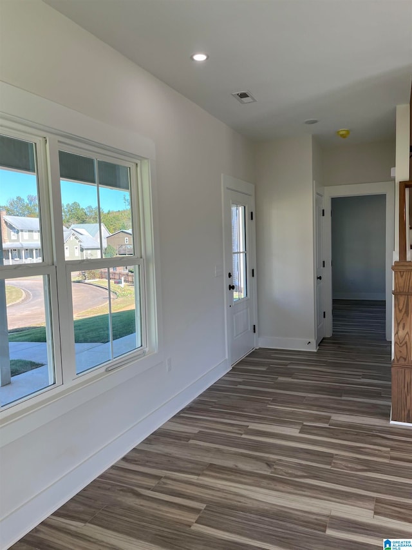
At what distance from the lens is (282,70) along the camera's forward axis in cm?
317

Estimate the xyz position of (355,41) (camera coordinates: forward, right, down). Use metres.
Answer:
(2.75, 1.01, -1.57)

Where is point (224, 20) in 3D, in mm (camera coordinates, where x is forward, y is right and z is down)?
(2422, 109, -1511)

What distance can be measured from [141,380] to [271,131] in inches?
131

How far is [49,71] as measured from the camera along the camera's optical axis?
223 cm

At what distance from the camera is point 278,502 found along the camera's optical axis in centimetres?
225

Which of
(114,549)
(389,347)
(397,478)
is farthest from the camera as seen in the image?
(389,347)

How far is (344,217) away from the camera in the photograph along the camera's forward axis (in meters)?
9.48

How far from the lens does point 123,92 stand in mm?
2840

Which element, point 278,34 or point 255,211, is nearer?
point 278,34

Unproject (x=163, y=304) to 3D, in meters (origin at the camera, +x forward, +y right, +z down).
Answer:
(3.29, -0.35, 0.24)

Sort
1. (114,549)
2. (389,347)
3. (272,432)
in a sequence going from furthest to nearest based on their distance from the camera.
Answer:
(389,347)
(272,432)
(114,549)

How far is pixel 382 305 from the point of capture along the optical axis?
340 inches

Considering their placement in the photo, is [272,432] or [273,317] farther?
[273,317]

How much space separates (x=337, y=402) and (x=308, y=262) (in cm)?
208

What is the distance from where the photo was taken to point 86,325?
2.57 m

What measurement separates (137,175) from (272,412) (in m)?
2.22

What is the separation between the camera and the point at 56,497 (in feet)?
7.38

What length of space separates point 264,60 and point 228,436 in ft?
9.13

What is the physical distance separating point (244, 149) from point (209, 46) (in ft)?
7.74

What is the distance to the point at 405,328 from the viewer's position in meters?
3.13

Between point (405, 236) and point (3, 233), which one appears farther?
point (405, 236)

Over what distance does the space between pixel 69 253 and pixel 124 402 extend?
1.13 m
